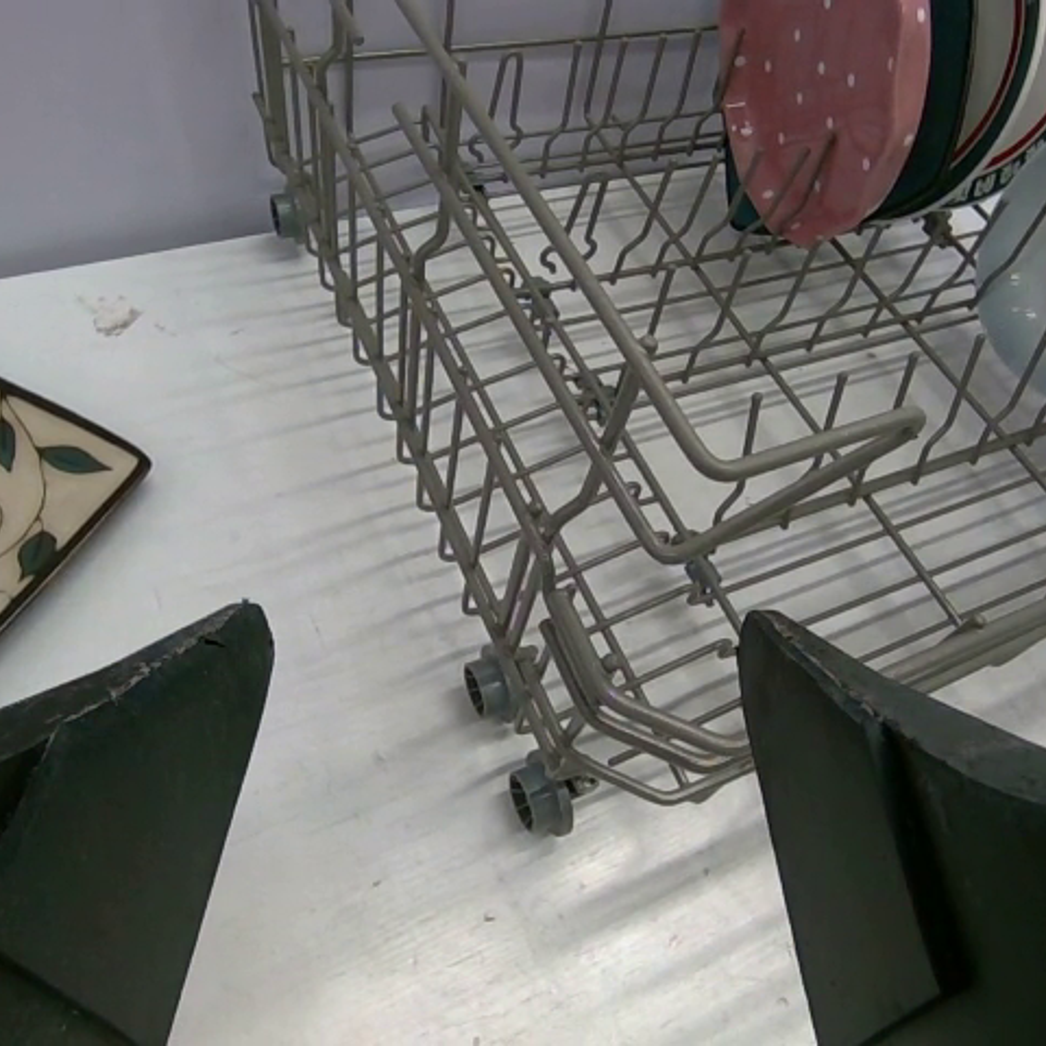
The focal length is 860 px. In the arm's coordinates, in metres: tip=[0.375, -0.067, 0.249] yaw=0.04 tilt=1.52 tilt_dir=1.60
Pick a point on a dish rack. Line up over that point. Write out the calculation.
Dish rack: pixel (670, 419)
Going straight down, the gripper lands at: (438, 920)
Error right in the image ≈ 0.037 m
Error up in the image ≈ 0.058 m
Image right, in the arm's axes = (cos(yaw), sin(yaw)) = (cos(0.04), sin(0.04)) = (0.999, 0.040)
Image up, in the arm's axes = (-sin(yaw), cos(yaw)) = (-0.040, 0.999)
Move = error right × image right + error up × image up = 0.037 × (0.999, 0.040) + 0.058 × (-0.040, 0.999) = (0.035, 0.059) m
New position = tip + move = (0.375, -0.067) + (0.035, 0.059) = (0.410, -0.008) m
Distance to move = √(0.035² + 0.059²) = 0.069 m
Lined up before moving (within 0.02 m)? 0.069 ≥ 0.02, so no
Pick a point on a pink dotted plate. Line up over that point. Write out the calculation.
Pink dotted plate: pixel (831, 75)
Going straight down, the gripper lands at: (438, 920)
Error right in the image ≈ 0.178 m
Error up in the image ≈ 0.397 m
Image right, in the arm's axes = (cos(yaw), sin(yaw)) = (cos(0.04), sin(0.04)) = (0.999, 0.040)
Image up, in the arm's axes = (-sin(yaw), cos(yaw)) = (-0.040, 0.999)
Move = error right × image right + error up × image up = 0.178 × (0.999, 0.040) + 0.397 × (-0.040, 0.999) = (0.162, 0.404) m
New position = tip + move = (0.375, -0.067) + (0.162, 0.404) = (0.537, 0.337) m
Distance to move = √(0.162² + 0.404²) = 0.435 m
Lined up before moving (within 0.02 m)? 0.435 ≥ 0.02, so no
